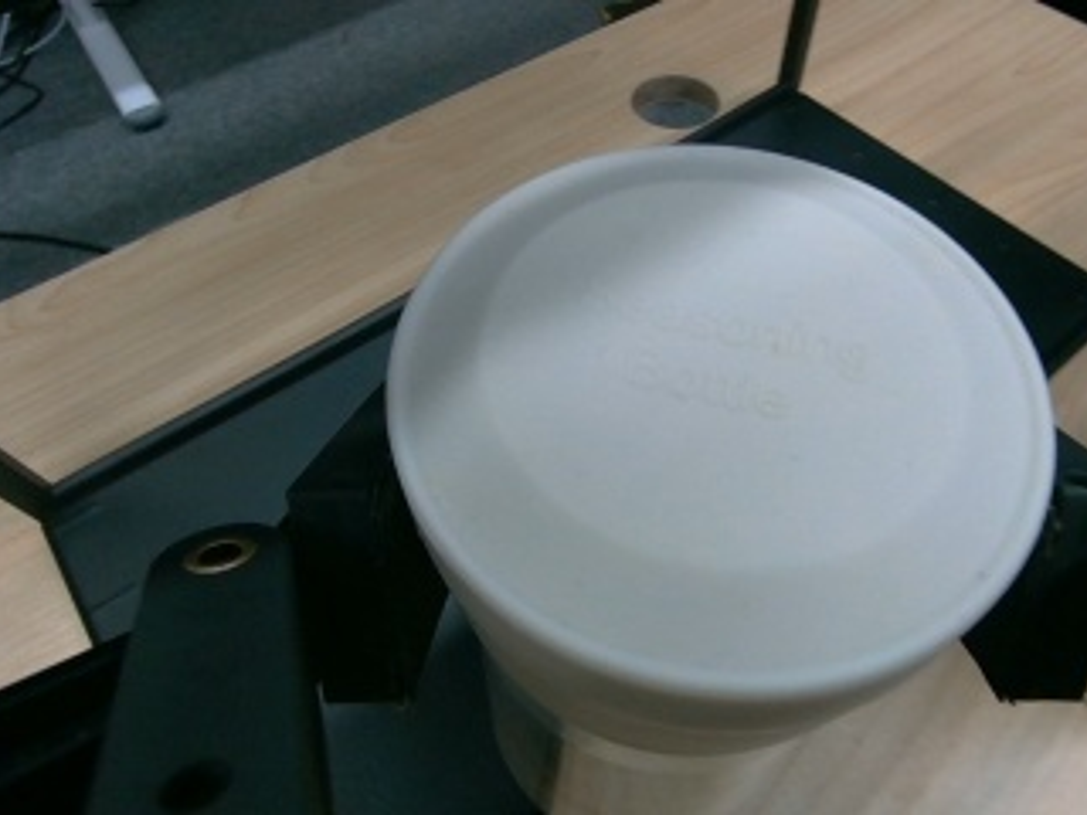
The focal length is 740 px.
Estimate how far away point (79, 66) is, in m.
1.59
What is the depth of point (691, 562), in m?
0.06
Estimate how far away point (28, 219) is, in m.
1.33
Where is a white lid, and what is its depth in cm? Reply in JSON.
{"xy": [718, 412], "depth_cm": 6.9}
